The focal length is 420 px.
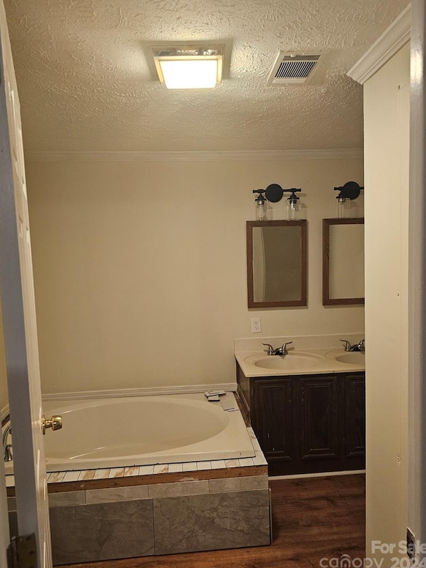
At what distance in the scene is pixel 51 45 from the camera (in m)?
1.66

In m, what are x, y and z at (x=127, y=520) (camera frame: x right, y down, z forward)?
(-0.48, 1.34, 2.42)

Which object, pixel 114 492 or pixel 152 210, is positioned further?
pixel 152 210

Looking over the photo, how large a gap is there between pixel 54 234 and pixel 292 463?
103 inches

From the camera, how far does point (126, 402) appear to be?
11.2 feet

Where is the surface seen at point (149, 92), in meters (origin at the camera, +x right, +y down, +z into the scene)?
(-0.33, -0.99, 2.17)

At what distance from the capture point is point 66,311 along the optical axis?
3486mm

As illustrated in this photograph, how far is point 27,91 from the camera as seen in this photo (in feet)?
6.93

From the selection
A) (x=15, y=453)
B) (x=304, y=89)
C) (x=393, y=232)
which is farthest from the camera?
(x=304, y=89)

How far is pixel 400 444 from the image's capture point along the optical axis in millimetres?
1712

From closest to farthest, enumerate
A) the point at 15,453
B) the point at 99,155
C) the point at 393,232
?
the point at 15,453
the point at 393,232
the point at 99,155

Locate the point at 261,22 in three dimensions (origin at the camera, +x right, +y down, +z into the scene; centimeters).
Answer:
(18, -95, 152)

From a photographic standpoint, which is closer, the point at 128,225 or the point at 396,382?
the point at 396,382

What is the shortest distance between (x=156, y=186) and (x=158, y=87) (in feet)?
4.65

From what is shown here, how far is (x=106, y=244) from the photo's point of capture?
350 cm

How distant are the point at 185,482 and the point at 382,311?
1.48 metres

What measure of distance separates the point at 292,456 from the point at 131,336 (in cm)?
159

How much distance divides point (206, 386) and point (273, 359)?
0.61m

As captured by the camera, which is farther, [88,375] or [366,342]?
[88,375]

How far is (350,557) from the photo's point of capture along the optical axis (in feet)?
7.75

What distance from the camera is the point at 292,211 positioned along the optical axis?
3.58 metres

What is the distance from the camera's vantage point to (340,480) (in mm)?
3199

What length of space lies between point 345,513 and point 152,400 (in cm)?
162
